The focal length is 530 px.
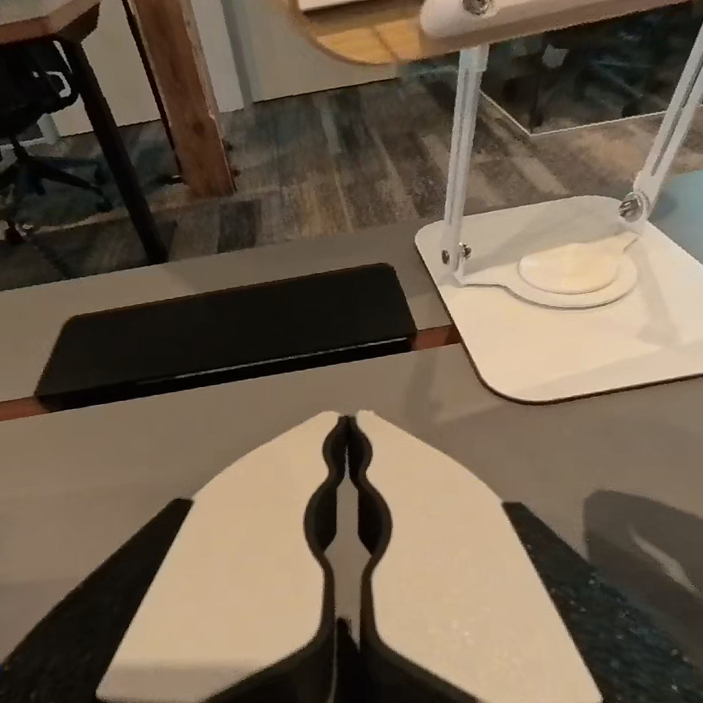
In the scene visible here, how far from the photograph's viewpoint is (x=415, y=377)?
318 millimetres

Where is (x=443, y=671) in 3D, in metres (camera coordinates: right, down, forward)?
(0.012, 0.041, 0.061)

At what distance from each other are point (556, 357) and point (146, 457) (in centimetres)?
24.1

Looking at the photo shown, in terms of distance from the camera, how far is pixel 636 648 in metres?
0.07

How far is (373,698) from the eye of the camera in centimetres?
6.7

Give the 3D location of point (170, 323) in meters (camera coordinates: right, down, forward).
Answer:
(-0.134, -0.015, 0.397)

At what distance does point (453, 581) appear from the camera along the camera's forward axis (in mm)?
75

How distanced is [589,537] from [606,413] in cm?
8.1

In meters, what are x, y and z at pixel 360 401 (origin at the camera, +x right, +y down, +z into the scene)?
(0.004, 0.033, 0.307)

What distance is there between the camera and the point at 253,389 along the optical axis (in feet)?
1.07

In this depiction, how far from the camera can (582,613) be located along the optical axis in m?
0.07

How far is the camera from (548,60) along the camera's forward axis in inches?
118.64

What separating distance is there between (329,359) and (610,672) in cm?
29.8

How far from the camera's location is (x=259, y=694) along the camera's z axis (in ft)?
0.19

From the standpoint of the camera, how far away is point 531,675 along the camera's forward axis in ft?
0.20
